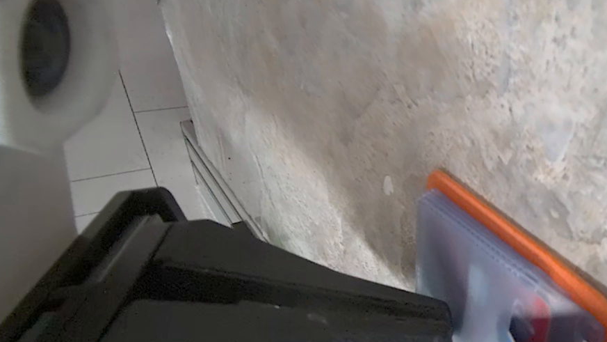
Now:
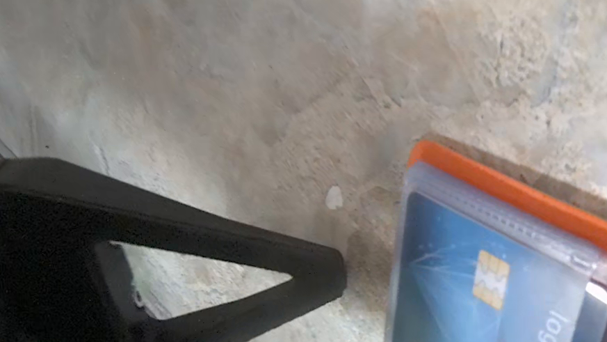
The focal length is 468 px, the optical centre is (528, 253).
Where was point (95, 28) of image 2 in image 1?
[243, 64]
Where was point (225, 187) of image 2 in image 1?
[325, 181]
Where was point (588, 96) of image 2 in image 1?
[533, 83]
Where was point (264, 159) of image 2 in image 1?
[344, 157]
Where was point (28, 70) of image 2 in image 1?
[213, 99]
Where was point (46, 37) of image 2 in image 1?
[219, 73]
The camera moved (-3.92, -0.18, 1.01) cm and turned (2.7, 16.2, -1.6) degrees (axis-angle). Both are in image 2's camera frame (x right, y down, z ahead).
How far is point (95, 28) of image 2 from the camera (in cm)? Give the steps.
Same point in image 1: (243, 64)
Lens distortion: small, but non-square pixels can throw off triangulation
Estimated depth ~ 21.3 cm
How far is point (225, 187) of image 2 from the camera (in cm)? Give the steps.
Same point in image 1: (325, 181)
Lens distortion: small
Without the rotation = (325, 181) rotated by (-2.7, -16.2, 1.6) degrees = (145, 183)
Parallax in x = 145 - 225 = -80 px
Pixels from centre = 145 - 528 = -383 px
Depth = (focal length * move right - pixels from centre * move ahead) / parallax = (468 * (-3.92) - (-383) * 1.01) / (-80) = (-1834.56 - (-386.83)) / (-80) = -1447.73 / (-80) = 18.1 cm
